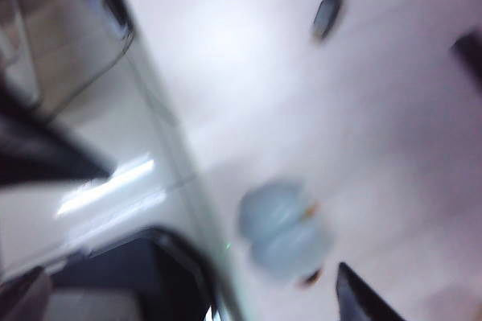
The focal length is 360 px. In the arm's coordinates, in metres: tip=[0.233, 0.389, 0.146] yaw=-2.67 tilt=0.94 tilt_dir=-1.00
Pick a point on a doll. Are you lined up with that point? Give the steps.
Doll: pixel (285, 232)
Spot straight below the gripper: (243, 273)
Offset right in the image: about 0.024 m
Offset up in the image: about 0.016 m
Image right, in the arm's axes = (cos(yaw), sin(yaw)) = (cos(-2.67), sin(-2.67)) = (-0.891, -0.454)
Image up, in the arm's axes = (-sin(yaw), cos(yaw)) = (0.454, -0.891)
Move = offset right * image right + offset up * image up = 0.024 * (-0.891, -0.454) + 0.016 * (0.454, -0.891) = (-0.014, -0.025) m
Target = tip + move = (0.233, 0.389) + (-0.014, -0.025) = (0.219, 0.364) m
Length of the move = sqrt((-0.014)^2 + (-0.025)^2) = 0.029 m
Lined up (within 0.02 m)? 0.029 >= 0.02, so no
